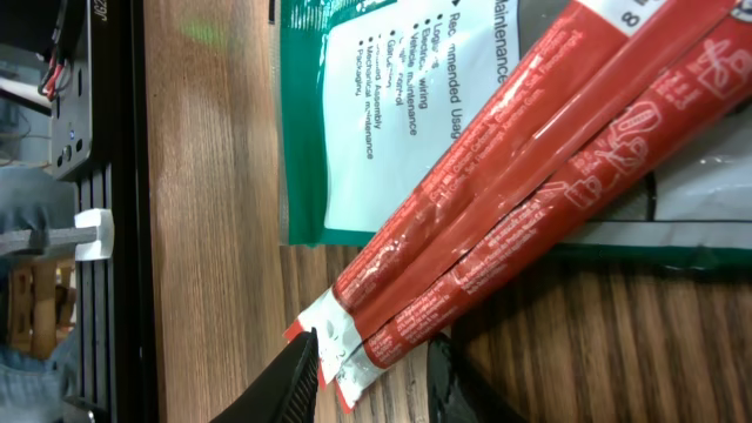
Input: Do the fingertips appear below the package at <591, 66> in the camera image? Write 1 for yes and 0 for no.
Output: 1
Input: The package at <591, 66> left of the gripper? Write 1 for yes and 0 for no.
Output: 0
